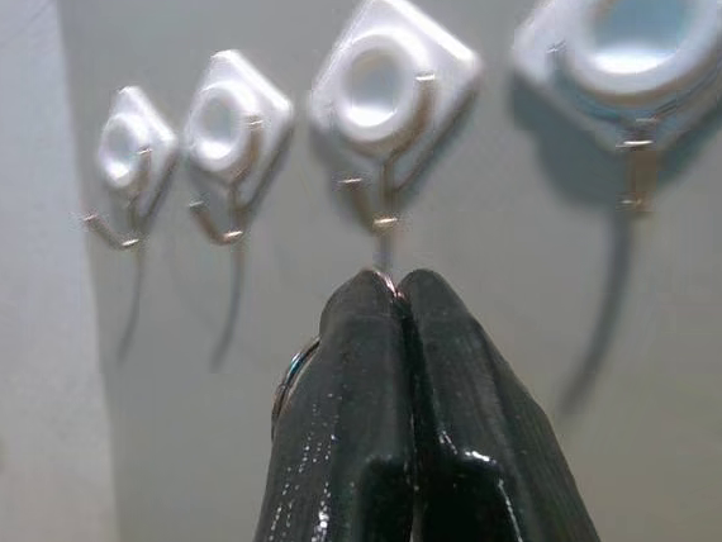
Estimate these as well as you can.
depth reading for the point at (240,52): 174 mm
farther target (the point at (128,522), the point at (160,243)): the point at (128,522)
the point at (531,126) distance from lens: 124 mm
